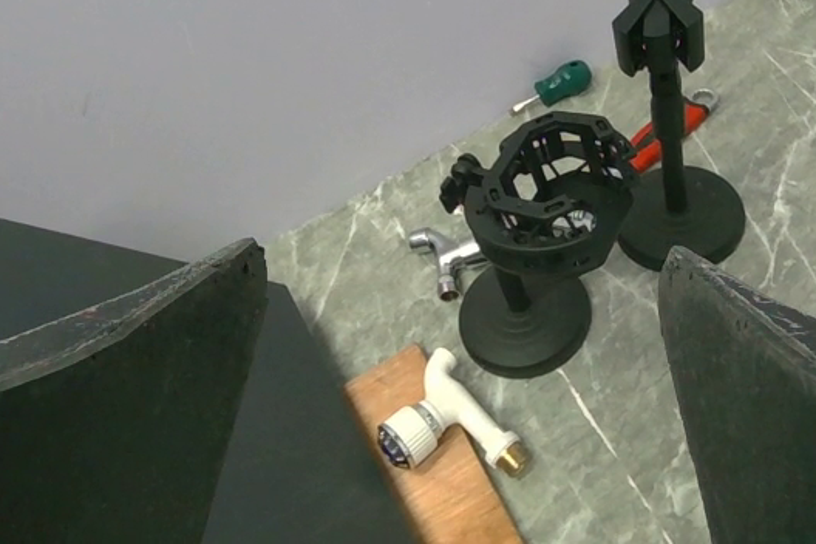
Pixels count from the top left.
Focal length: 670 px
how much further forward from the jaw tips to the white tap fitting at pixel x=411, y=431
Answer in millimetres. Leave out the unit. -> 73
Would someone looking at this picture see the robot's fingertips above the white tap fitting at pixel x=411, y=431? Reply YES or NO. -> YES
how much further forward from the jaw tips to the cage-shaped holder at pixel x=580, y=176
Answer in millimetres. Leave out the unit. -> 188
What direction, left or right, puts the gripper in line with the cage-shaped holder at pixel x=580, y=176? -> right
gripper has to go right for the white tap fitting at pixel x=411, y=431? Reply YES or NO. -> NO
